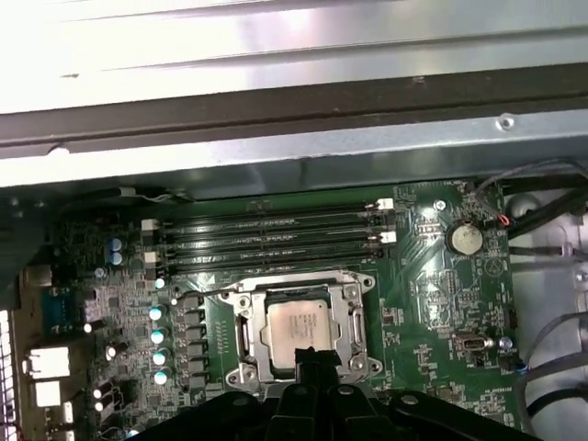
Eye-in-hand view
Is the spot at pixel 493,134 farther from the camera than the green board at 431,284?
no
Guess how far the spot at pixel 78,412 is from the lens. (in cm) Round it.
approximately 23 centimeters
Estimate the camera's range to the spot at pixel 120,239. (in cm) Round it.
approximately 24 centimeters
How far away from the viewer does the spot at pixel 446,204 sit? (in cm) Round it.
approximately 24 centimeters
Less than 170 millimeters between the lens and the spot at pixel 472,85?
yes
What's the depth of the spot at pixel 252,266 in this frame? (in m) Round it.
approximately 0.24 meters
